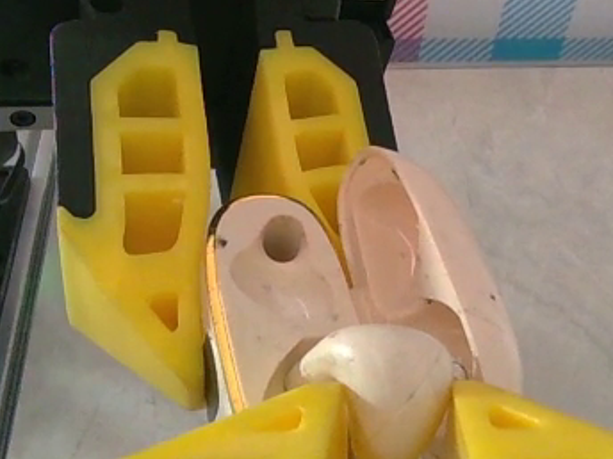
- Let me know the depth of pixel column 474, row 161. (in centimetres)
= 57.8
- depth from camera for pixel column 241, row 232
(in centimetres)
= 11.4
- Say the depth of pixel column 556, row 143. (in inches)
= 23.7
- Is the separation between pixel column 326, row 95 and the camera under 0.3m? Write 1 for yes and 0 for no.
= 1
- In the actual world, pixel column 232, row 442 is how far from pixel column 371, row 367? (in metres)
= 0.019
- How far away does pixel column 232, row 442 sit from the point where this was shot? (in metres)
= 0.078
